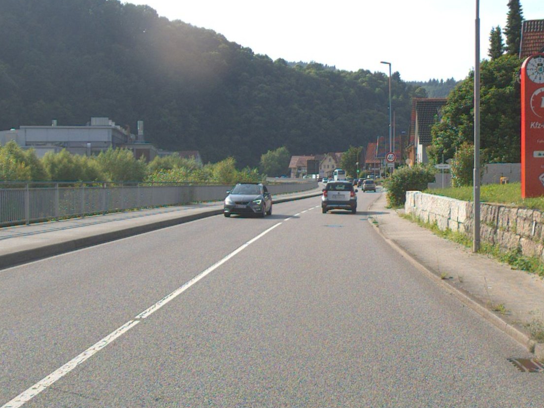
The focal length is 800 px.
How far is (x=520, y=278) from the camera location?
12.0 meters

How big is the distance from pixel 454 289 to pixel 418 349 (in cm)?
412

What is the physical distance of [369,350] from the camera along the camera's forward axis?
752 centimetres

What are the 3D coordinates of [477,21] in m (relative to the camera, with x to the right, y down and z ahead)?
(4.24, -3.59, 16.16)

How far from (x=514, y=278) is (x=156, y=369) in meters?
6.98

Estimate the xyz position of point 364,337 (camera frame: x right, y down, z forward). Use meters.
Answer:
(0.96, 1.30, 8.16)

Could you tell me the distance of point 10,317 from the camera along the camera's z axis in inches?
367

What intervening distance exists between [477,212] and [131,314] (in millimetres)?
9082

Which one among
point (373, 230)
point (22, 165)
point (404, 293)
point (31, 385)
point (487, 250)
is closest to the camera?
point (31, 385)

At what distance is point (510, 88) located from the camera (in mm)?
45190

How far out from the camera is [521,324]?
26.8ft

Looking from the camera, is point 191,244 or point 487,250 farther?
point 191,244

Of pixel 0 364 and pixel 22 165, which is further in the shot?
pixel 22 165

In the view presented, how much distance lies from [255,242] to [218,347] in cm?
1330

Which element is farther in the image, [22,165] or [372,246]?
[22,165]

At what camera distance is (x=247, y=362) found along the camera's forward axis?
695 centimetres

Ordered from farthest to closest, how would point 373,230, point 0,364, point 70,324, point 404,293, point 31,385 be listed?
point 373,230 > point 404,293 > point 70,324 > point 0,364 > point 31,385

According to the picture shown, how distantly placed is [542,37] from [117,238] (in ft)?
122

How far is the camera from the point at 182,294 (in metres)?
11.0

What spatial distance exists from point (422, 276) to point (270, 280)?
2635 mm

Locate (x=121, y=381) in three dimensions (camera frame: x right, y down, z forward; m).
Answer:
(-1.17, 1.32, 6.34)

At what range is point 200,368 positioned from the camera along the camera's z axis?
671 centimetres

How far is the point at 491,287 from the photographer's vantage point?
36.9 ft
